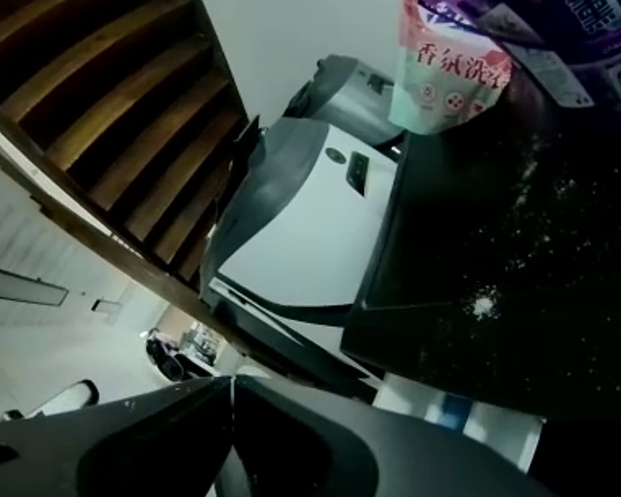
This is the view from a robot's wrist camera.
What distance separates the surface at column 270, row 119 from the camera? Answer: Maybe 1.664m.
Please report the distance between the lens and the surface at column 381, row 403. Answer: 0.241m from the camera.
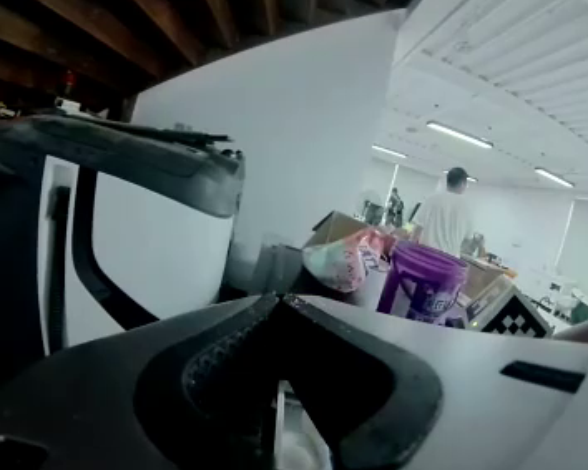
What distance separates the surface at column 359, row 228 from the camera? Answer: Maybe 1.329m.
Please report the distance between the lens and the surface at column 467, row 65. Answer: 1.886m from the camera.
